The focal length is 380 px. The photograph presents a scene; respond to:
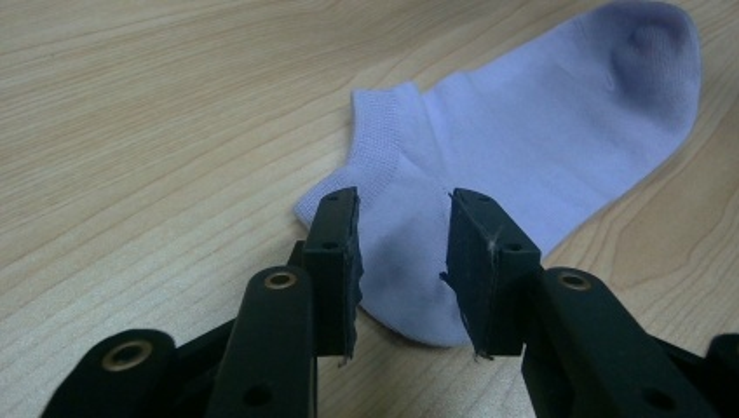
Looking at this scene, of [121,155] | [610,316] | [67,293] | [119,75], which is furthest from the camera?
[119,75]

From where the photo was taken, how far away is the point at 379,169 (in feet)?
0.39

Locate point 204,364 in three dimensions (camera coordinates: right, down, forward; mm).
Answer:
(-27, 26, 62)

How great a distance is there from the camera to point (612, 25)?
0.18 metres

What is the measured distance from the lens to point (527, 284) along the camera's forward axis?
0.235ft

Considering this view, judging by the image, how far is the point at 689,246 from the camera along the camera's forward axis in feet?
0.45

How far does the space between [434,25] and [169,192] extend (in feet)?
0.49

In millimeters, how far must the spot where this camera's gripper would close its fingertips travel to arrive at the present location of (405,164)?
24

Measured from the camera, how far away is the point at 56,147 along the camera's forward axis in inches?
5.24

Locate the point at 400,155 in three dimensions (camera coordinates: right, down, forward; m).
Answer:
(0.010, -0.017, 0.123)

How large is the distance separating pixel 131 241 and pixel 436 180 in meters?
0.10

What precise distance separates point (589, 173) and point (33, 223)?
19.6cm

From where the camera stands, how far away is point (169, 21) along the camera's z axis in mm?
175

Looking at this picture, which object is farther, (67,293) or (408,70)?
(408,70)

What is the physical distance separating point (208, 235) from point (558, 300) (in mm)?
102

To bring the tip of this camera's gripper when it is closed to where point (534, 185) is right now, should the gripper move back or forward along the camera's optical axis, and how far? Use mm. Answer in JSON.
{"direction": "forward", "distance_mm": 30}

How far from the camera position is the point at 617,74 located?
0.575 feet

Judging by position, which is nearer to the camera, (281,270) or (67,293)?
(281,270)

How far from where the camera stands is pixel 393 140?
13.0 centimetres

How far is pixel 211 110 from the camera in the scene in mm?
149

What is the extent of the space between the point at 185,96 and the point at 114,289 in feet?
0.27

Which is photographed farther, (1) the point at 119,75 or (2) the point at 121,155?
(1) the point at 119,75

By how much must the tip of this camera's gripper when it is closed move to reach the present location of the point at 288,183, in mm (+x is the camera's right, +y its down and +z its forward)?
(-38, -17, 21)

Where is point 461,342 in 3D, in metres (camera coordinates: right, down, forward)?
(0.025, 0.037, 0.105)

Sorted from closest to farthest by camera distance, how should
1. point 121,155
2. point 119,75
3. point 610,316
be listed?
point 610,316, point 121,155, point 119,75

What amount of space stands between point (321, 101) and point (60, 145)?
9.6 centimetres

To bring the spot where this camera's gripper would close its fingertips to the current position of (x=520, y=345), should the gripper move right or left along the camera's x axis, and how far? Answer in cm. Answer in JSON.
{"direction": "right", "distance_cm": 2.1}
